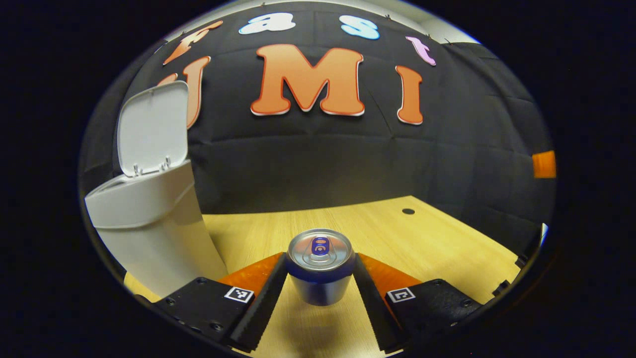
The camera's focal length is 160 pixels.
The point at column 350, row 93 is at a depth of 462 mm.
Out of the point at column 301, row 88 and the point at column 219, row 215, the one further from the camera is the point at column 219, row 215.
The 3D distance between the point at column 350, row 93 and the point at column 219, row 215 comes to 731 mm.
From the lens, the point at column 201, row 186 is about 498 mm away.
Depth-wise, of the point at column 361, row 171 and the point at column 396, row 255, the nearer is the point at column 396, row 255.
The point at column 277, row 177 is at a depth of 551 mm.
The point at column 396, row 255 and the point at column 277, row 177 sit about 474 mm from each other.
